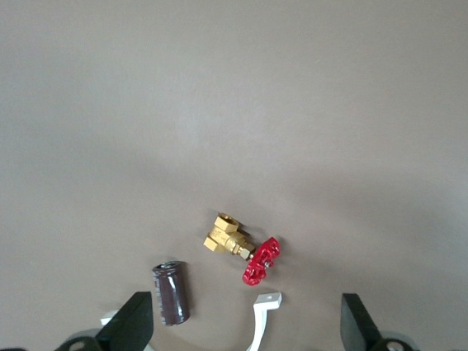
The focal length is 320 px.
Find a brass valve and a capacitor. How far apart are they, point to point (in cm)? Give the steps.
Brass valve: pixel (240, 249), depth ≈ 32.0 cm
Capacitor: pixel (171, 292), depth ≈ 33.2 cm
Difference in the image plane ≈ 8.8 cm
Depth difference = 33.2 - 32.0 = 1.2 cm
Distance = sqrt(difference in the image plane^2 + depth difference^2) = sqrt(8.8^2 + 1.2^2) = 8.9 cm
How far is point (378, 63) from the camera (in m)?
0.308
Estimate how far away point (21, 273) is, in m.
0.383
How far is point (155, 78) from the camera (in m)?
0.339
